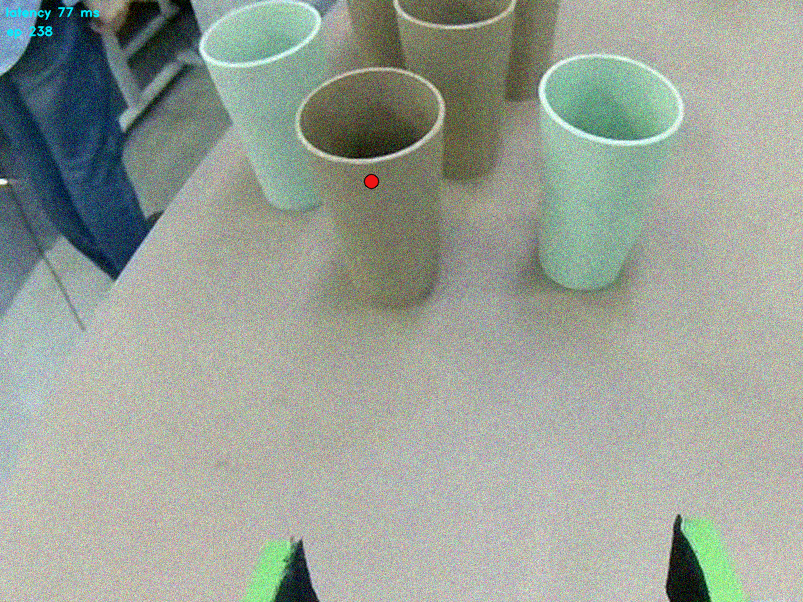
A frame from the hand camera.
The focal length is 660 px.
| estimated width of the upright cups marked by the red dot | 8.0 cm. |
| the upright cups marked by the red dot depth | 40.6 cm. |
